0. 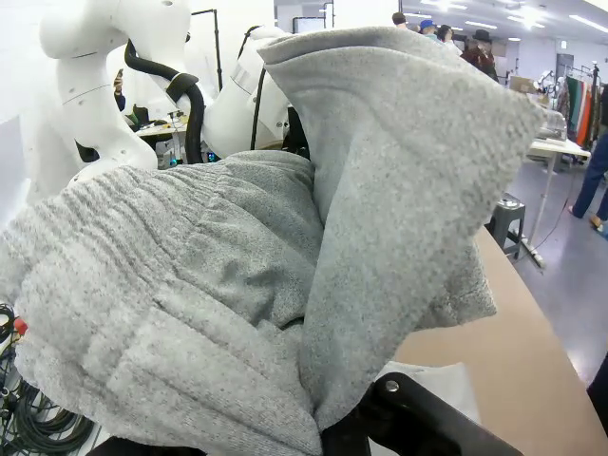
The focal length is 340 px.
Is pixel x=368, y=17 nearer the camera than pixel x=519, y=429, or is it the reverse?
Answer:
pixel x=519, y=429
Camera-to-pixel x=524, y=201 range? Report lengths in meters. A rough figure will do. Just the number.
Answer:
2.9
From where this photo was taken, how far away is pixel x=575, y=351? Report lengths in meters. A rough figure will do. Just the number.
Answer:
1.3
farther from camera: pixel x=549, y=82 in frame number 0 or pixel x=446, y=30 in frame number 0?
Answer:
pixel x=549, y=82 in frame number 0
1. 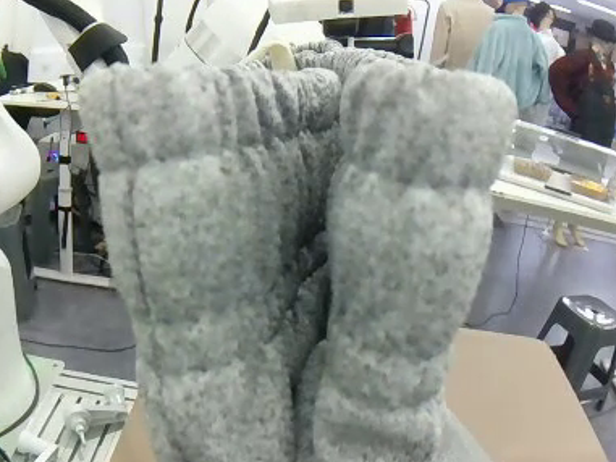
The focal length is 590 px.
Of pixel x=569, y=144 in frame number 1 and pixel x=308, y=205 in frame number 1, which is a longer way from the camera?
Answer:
pixel x=569, y=144 in frame number 1
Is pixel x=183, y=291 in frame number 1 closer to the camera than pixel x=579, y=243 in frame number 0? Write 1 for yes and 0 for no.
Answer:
1
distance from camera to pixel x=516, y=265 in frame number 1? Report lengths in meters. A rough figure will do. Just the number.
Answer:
3.5
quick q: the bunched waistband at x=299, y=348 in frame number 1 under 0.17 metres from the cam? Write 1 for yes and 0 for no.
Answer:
1
